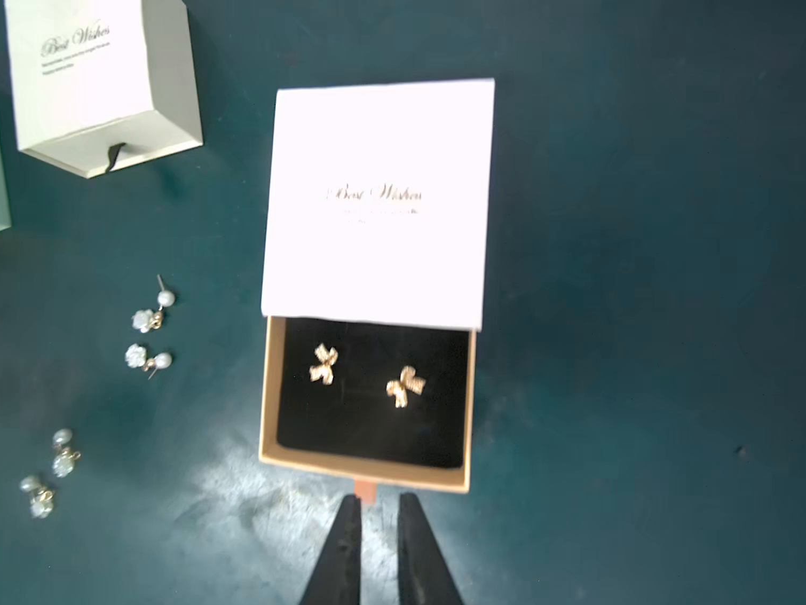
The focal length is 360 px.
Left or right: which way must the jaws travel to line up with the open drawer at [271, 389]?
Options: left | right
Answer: left
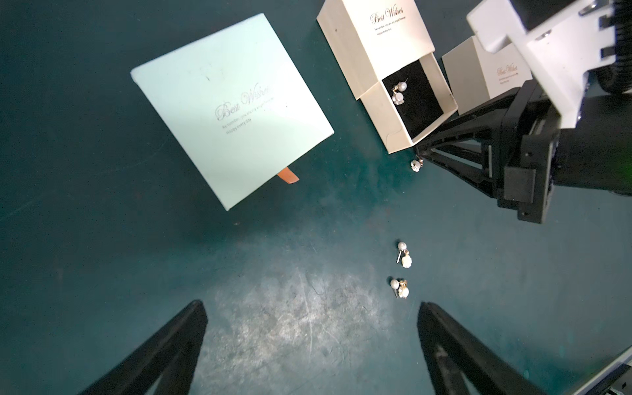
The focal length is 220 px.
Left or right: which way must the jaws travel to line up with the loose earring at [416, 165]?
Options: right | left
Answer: right
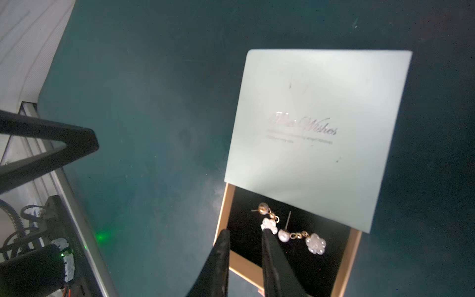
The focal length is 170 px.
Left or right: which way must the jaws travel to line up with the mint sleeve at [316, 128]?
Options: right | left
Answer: right
